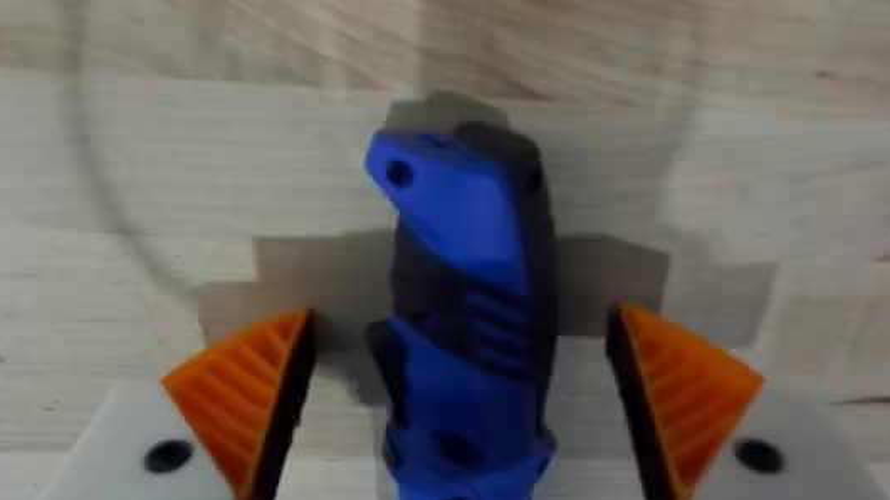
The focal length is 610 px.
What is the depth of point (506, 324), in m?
0.16
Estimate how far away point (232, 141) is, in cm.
17.0
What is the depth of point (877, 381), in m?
0.23
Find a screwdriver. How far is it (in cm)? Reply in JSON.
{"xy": [457, 252], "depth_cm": 15.1}
